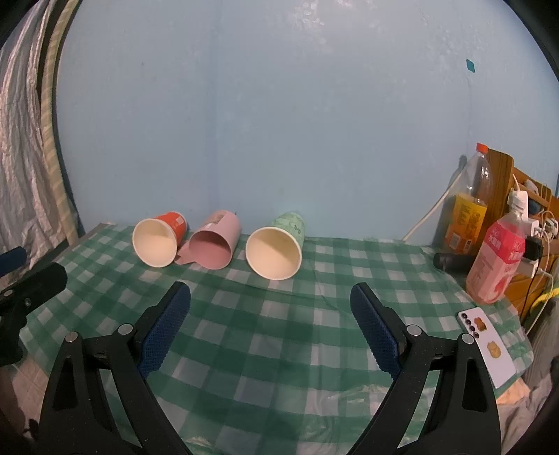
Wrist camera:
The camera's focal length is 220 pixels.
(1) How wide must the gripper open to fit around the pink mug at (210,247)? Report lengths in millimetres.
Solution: Best guess: 74 mm.
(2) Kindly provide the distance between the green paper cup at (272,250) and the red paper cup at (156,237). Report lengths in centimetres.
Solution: About 21.5 cm apart.
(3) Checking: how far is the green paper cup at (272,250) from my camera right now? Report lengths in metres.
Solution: It's about 0.371 m away.
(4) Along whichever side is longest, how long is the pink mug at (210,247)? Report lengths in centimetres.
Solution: I'd put the pink mug at (210,247) at 10.8 cm.
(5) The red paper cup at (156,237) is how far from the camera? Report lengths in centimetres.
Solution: I'd say 35.7 cm.
